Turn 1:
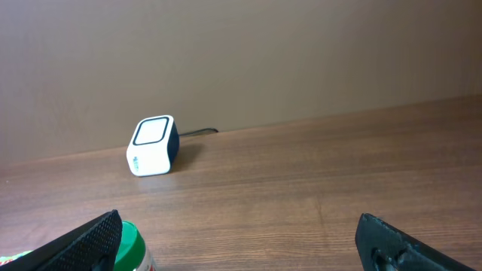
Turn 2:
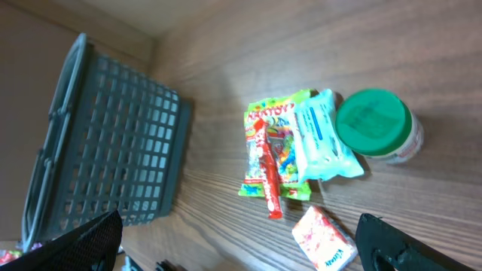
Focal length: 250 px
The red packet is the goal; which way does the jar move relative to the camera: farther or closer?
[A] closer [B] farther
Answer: [B]
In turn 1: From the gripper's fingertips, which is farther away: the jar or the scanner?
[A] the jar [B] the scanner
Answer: [B]
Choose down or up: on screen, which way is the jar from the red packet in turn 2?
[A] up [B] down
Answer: [A]
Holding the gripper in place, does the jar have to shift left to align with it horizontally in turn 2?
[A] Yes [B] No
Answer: [A]
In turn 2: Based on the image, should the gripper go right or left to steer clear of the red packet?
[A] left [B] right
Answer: [A]
